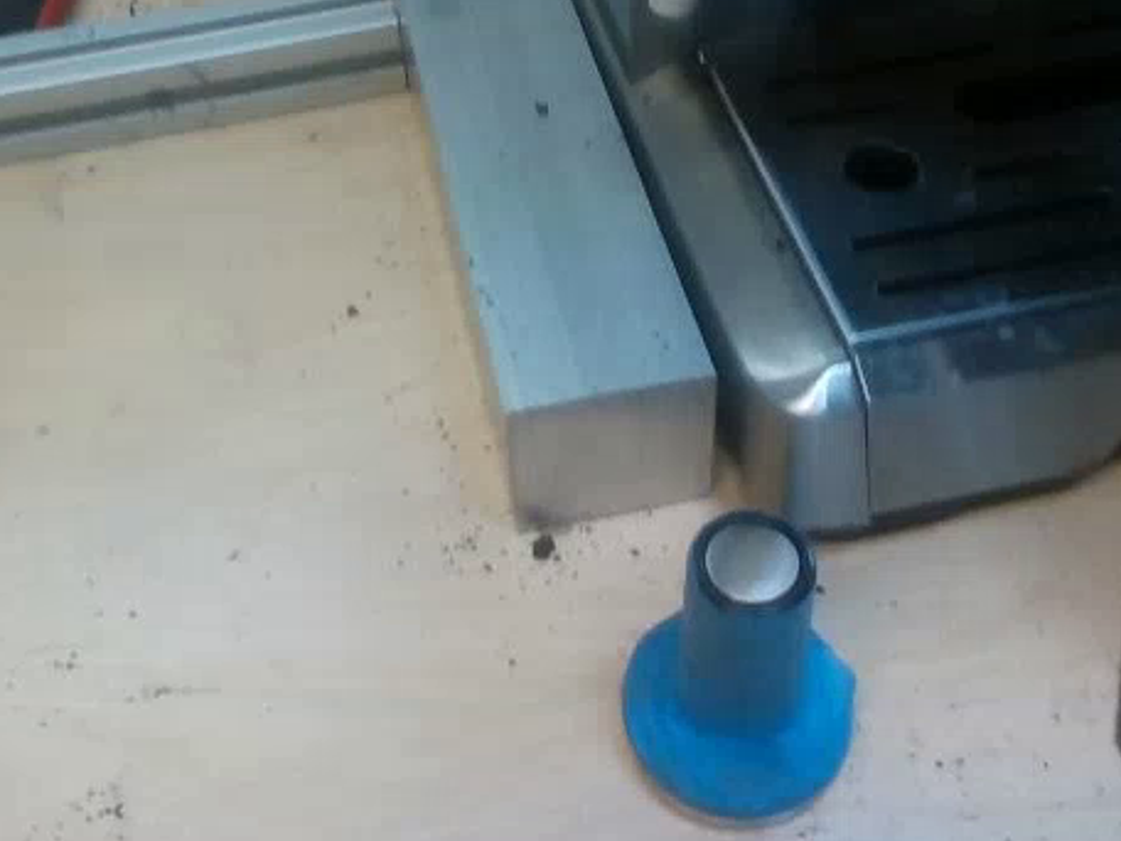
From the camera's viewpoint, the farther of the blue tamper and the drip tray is the drip tray.
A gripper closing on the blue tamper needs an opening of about 46 millimetres.
